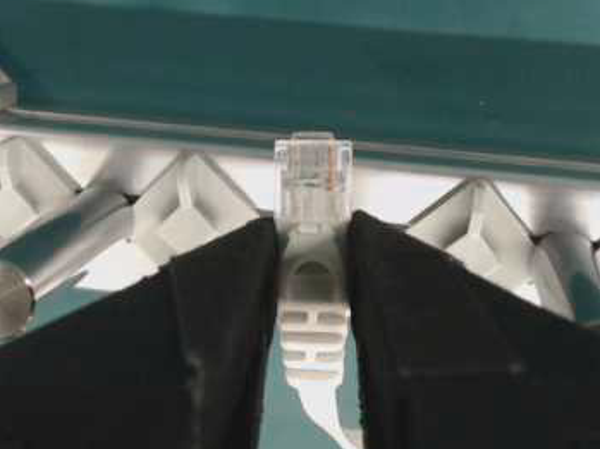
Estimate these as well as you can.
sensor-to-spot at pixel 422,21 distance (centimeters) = 21.9
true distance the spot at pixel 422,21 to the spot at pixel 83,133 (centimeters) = 6.9
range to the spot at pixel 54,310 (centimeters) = 24.2
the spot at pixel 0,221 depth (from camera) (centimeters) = 20.2
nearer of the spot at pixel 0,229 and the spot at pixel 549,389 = spot at pixel 549,389
